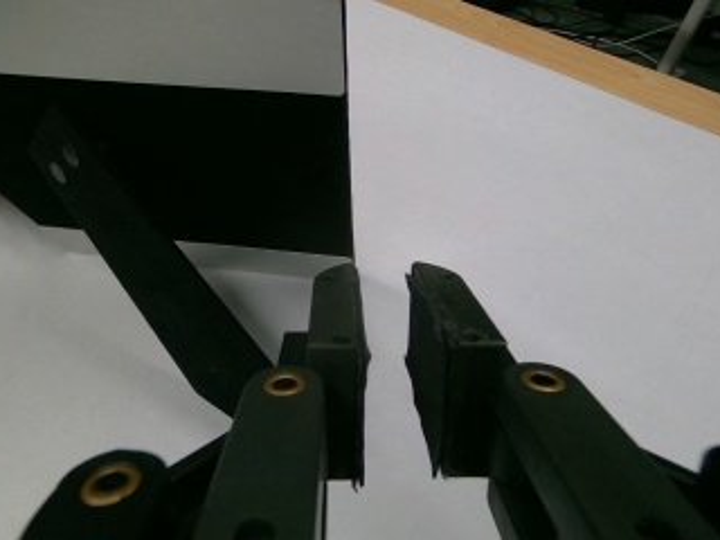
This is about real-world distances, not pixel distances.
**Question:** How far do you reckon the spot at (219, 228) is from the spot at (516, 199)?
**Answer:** 17.3 centimeters

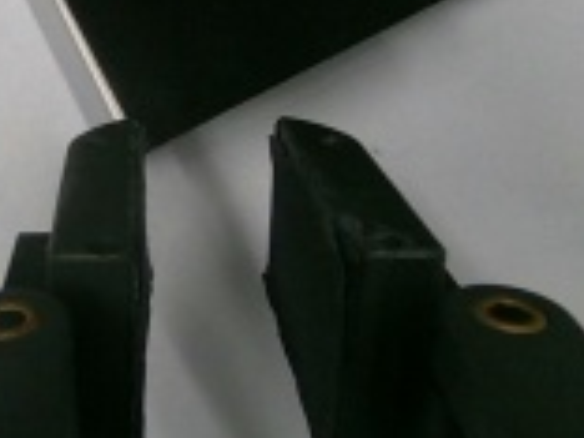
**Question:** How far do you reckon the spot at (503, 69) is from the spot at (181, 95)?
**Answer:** 4.9 centimeters

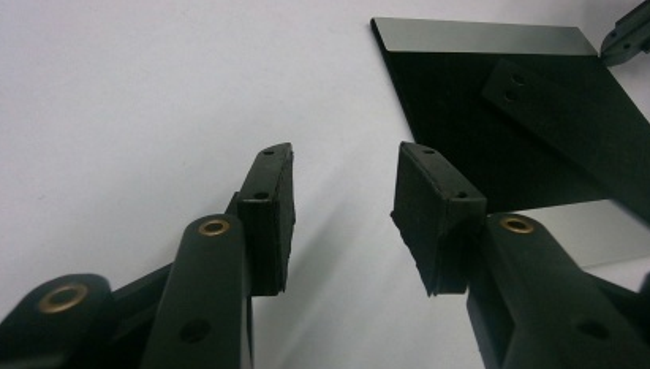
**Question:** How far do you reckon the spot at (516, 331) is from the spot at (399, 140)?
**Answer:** 12.8 centimeters

